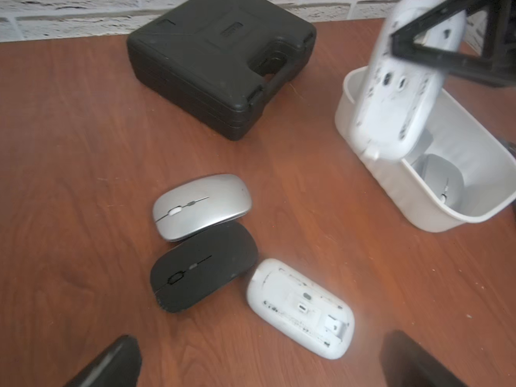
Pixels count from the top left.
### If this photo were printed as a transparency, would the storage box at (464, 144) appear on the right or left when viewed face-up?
right

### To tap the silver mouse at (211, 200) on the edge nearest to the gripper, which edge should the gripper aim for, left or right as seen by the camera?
right

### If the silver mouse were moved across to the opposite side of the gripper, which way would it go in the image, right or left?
right

